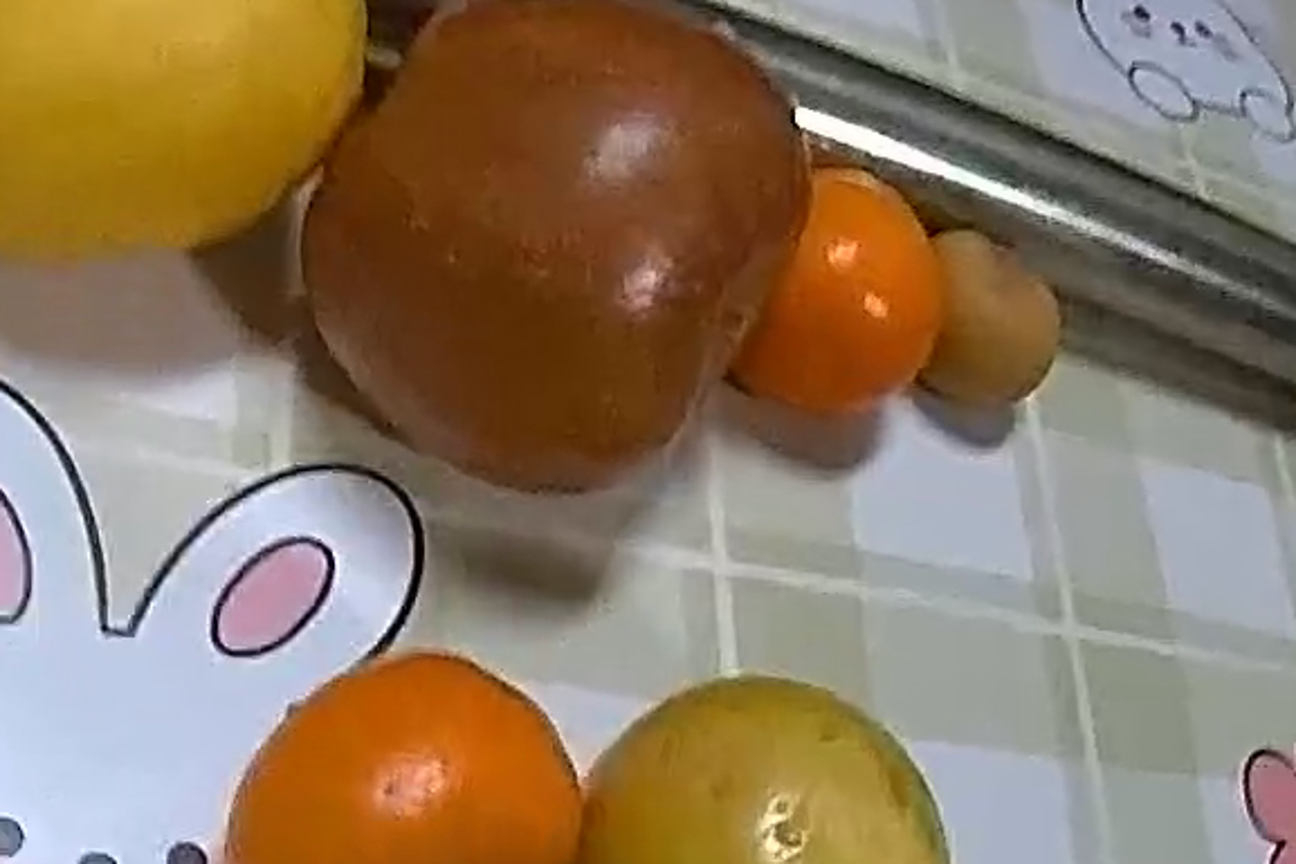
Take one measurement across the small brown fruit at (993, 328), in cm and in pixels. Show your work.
Physical span ≈ 2.5 cm
Edges: (985, 406), (1003, 251)
Span in the image = √((1003 − 985)² + (406 − 251)²) = 156 px
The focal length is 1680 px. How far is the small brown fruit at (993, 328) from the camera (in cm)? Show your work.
Depth = focal length × physical span / span in the image = 1680 × 2.5 / 156 = 26.9 cm
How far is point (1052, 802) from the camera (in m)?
0.243
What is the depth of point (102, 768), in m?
0.189
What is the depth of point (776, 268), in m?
0.208
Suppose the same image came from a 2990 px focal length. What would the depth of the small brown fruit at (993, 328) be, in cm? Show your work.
Depth = focal length × physical span / span in the image = 2990 × 2.5 / 156 = 47.9 cm
